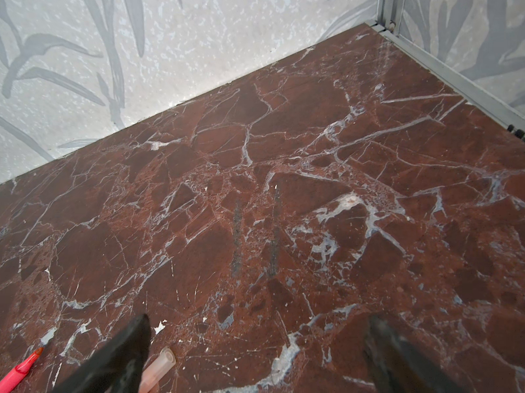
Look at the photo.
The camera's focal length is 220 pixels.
[request] Gripper fingertips to the translucent pinkish pen cap at (162, 364), straight line: more than 38cm?
[reply] No
[request] Relative position in the image: is the pink pen at (18, 373) right or left of the translucent pinkish pen cap at (162, 364)?
[reply] left
[request] For the gripper to move toward the pink pen at (18, 373), is the correct image-space direction up or down?
[reply] down
